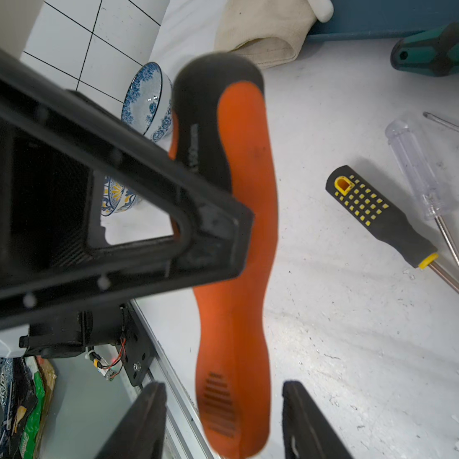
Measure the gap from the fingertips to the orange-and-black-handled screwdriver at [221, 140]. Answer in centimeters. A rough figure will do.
8 centimeters
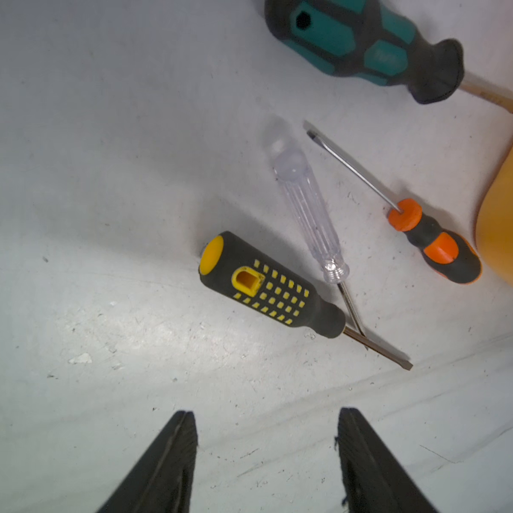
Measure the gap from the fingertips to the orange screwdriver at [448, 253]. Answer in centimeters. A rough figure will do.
15 centimeters
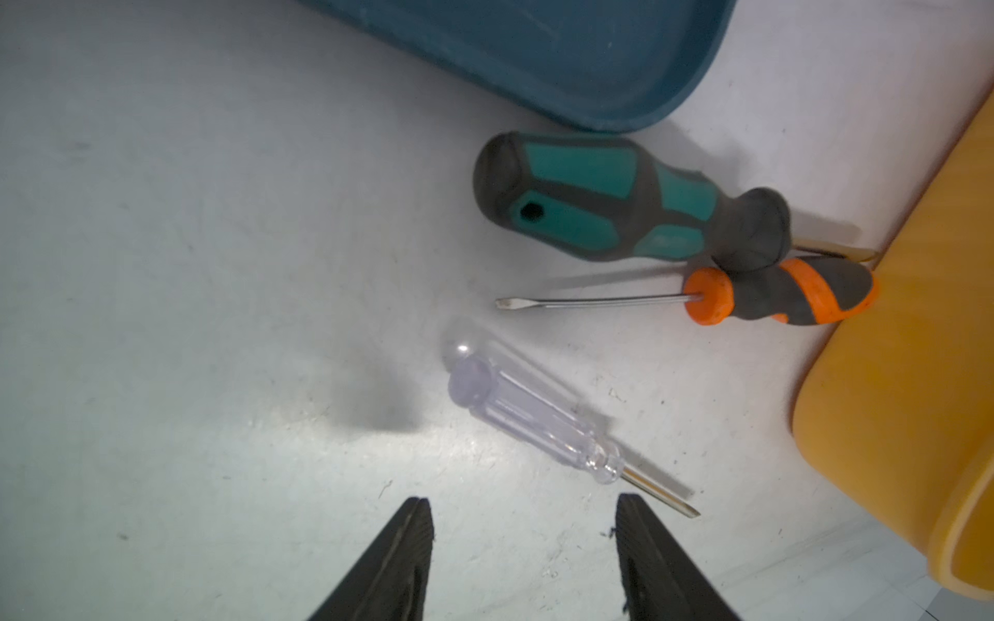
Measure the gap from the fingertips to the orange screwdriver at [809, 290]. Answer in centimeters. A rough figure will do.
12 centimeters
